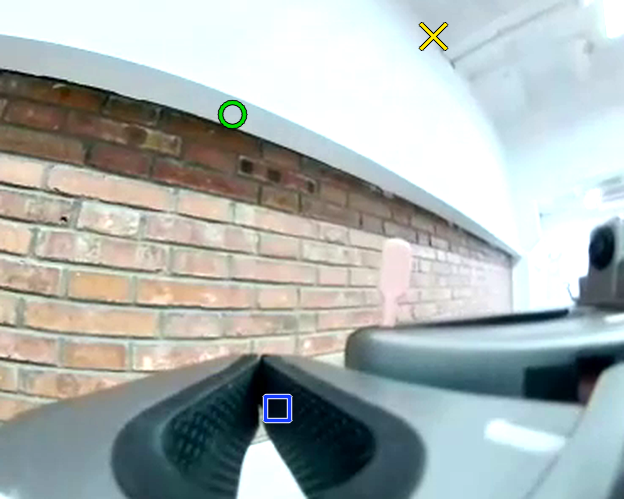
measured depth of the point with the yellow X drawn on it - 157.6 centimeters
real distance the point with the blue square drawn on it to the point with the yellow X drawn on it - 244.5 centimeters
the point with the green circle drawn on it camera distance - 41.9 centimeters
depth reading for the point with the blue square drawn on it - 9.7 centimeters
